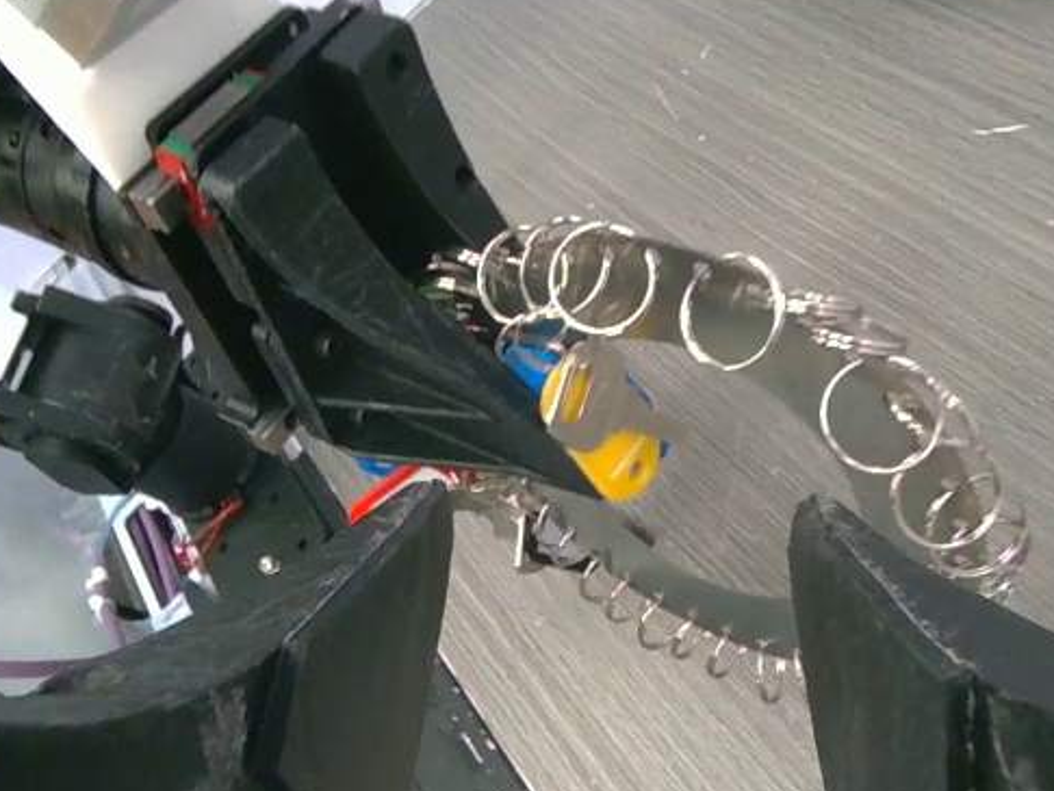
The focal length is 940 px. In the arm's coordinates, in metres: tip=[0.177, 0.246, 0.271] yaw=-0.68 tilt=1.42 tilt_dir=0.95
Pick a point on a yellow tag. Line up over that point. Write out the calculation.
Yellow tag: at (623, 464)
Spot straight below the gripper: (880, 766)
Error right in the picture ≈ -0.028 m
Error up in the picture ≈ 0.047 m
Picture right, in the arm's axes = (cos(yaw), sin(yaw)) = (cos(-0.68), sin(-0.68)) = (0.778, -0.629)
Picture up, in the arm's axes = (-sin(yaw), cos(yaw)) = (0.629, 0.778)
Move = error right * picture right + error up * picture up = -0.028 * (0.778, -0.629) + 0.047 * (0.629, 0.778) = (0.008, 0.054) m
Goal = tip + move = (0.177, 0.246) + (0.008, 0.054) = (0.185, 0.300) m
Length of the move = sqrt(0.008^2 + 0.054^2) = 0.055 m
Lined up before the move (within 0.02 m)? 0.055 >= 0.02, so no
